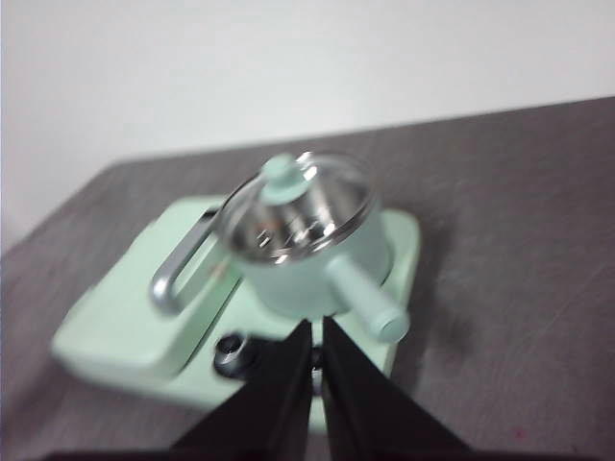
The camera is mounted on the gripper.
Query: Could you estimate how far the steamer at pixel (309, 274) is from the camera, in centimeters? No need to be exact. Tell me briefly.
Result: That's 37 cm.
Query: Compute the depth of the surface at (50, 309) in camera coordinates. (Unit: centimeters) No need to be exact. Tell me briefly.
Result: Somewhere near 66 cm.
Query: Please compare the surface at (564, 365) and the surface at (49, 198) and say which is nearer to the camera. Tell me briefly.
Result: The surface at (564, 365) is closer to the camera.
Query: Does the surface at (593, 372) lie farther from the camera than the surface at (436, 243)? Answer yes or no.
Result: no
Query: Depth estimate for the surface at (373, 352), please. (Unit: centimeters) No need to be exact. Tell me briefly.
Result: It's 36 cm away.
Query: How much distance lies between the surface at (593, 372) and the steamer at pixel (309, 274), point to point, in centimeters? No need to be exact. Tell me briefly.
Result: 24 cm
